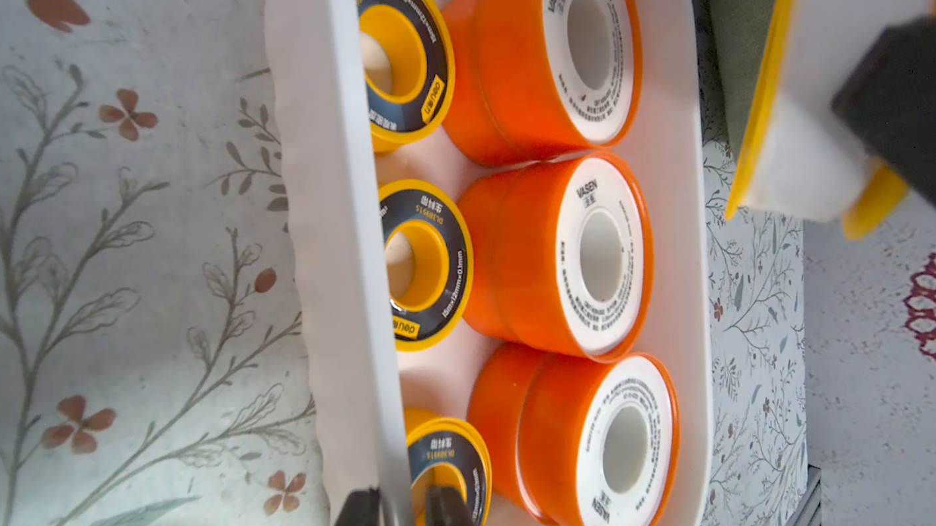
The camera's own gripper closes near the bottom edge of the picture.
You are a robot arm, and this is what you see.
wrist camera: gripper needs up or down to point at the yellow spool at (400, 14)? up
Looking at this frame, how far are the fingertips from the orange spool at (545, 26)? 12.9 centimetres
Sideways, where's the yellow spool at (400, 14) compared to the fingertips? left: 0.5 centimetres
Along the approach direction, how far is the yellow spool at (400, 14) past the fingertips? 8.4 centimetres
